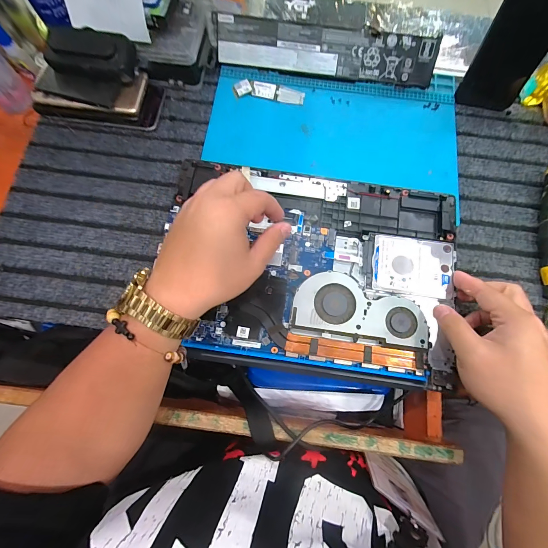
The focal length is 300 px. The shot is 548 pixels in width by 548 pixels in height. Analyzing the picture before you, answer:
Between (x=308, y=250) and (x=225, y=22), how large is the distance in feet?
1.155

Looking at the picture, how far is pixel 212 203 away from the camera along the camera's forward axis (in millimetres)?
265

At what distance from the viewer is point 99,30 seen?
0.414 m

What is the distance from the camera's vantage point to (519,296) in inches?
11.80

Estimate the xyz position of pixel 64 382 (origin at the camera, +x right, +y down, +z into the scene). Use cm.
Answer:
(-18.2, 9.5, 26.4)

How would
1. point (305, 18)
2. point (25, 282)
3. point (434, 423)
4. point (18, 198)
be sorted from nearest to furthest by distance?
1. point (434, 423)
2. point (25, 282)
3. point (18, 198)
4. point (305, 18)

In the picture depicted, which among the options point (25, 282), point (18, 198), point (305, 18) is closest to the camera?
point (25, 282)

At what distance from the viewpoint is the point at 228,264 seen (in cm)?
26.0

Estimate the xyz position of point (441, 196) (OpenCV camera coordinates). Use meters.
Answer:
(0.216, -0.099, 0.386)

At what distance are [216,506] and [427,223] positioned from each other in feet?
1.237

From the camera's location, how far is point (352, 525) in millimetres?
279

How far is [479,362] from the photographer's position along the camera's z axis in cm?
25.4

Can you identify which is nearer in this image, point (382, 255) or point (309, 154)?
point (382, 255)

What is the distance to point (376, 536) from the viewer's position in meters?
0.274

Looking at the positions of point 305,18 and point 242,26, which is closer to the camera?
point 242,26

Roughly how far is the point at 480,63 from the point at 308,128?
0.248 metres

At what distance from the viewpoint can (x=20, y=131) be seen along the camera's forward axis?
0.449 metres

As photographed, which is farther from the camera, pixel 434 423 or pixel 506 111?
pixel 506 111

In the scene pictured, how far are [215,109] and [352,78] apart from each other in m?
0.207

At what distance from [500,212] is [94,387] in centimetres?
50.7

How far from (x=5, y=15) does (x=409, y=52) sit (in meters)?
0.562

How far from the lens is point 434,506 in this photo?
0.415 metres

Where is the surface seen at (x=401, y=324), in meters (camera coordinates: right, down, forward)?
(0.143, 0.057, 0.327)
